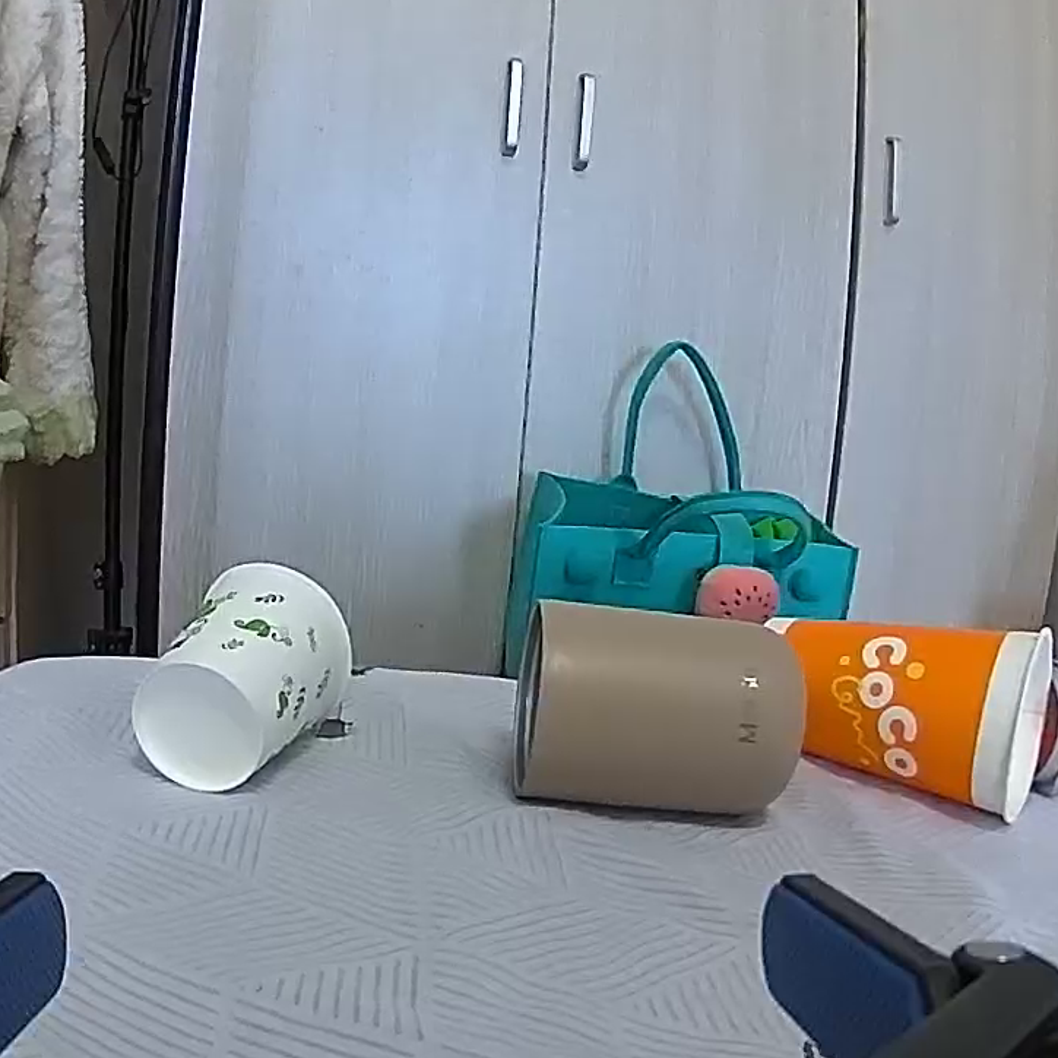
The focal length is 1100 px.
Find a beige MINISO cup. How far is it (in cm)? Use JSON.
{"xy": [636, 706], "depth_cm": 38.3}
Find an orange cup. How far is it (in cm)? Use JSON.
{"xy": [944, 712], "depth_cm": 41.7}
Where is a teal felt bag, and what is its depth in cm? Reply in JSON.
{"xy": [595, 541], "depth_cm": 87.6}
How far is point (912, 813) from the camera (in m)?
0.425
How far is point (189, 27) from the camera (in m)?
0.904
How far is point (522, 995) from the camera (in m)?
0.278
